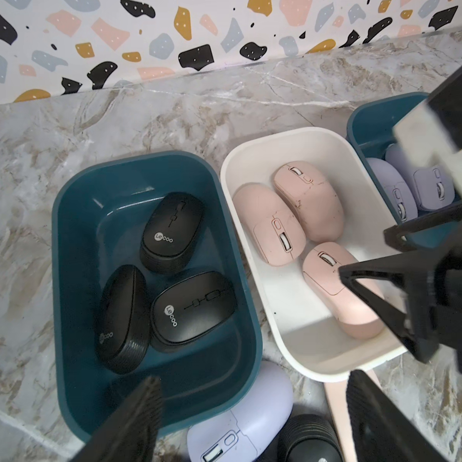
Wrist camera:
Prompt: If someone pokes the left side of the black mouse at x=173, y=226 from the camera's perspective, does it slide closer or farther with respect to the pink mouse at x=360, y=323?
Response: closer

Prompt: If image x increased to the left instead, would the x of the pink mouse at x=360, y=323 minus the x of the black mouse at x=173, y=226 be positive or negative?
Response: negative

